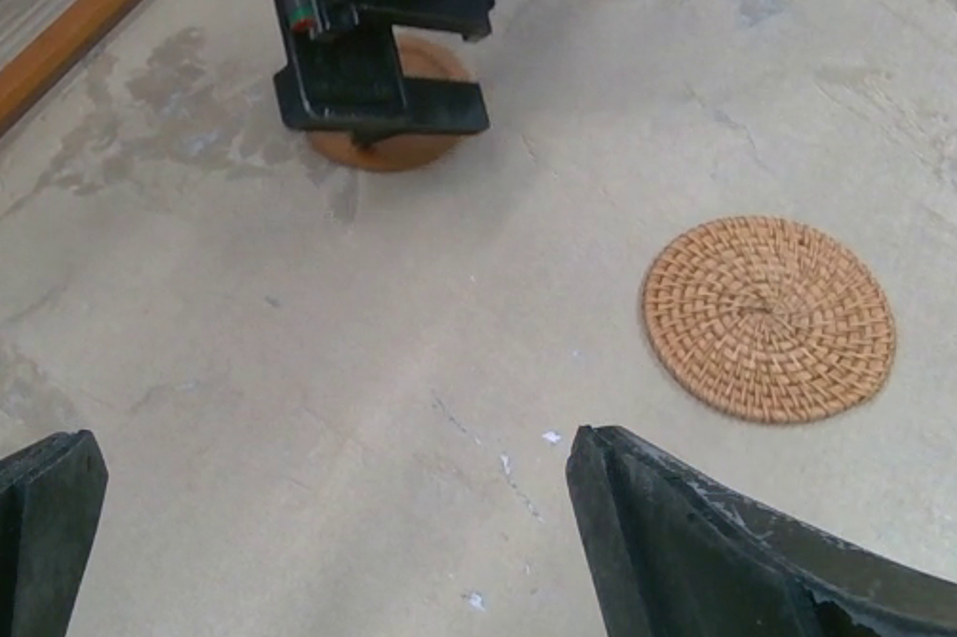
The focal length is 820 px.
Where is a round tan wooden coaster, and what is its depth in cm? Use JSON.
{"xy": [769, 324], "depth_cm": 33.7}
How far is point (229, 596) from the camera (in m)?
0.310
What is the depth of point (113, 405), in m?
0.354
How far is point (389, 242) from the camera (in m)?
0.381
